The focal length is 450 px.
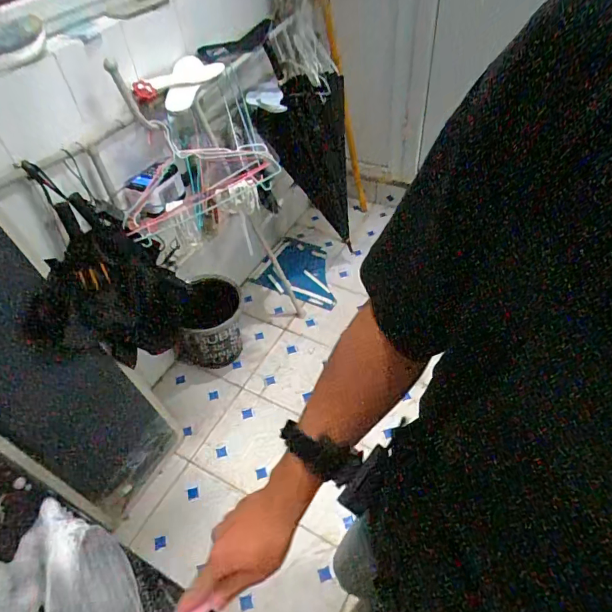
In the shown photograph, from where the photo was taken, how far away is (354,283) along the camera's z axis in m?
1.837

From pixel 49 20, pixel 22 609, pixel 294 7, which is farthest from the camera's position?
pixel 294 7

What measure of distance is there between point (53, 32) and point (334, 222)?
1279 mm

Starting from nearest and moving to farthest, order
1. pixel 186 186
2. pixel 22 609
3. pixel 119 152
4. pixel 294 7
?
pixel 22 609 → pixel 119 152 → pixel 186 186 → pixel 294 7

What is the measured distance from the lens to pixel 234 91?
4.274 feet

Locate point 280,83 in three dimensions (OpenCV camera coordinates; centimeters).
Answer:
(-8.3, -72.3, 144.6)

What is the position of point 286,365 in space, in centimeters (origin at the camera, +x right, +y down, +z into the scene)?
(-7.1, 21.4, 161.7)

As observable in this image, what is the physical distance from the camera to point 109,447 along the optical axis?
4.024ft

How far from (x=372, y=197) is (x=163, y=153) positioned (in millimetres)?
1151

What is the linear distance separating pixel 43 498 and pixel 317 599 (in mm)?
840

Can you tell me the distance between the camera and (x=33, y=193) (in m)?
0.947

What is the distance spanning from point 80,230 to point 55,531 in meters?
0.731

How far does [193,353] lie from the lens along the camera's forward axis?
1.466m

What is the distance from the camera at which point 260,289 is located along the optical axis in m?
1.858

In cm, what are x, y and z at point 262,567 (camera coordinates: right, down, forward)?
(-4.3, 25.5, 43.7)

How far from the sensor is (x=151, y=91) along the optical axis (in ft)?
3.578

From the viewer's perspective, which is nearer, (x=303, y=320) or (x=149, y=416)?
(x=149, y=416)

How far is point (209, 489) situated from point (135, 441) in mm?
258

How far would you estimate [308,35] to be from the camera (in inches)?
58.39

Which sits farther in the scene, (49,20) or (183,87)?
(183,87)

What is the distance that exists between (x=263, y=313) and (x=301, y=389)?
35.7cm

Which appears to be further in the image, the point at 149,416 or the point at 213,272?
the point at 213,272

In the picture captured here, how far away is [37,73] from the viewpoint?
0.976 m
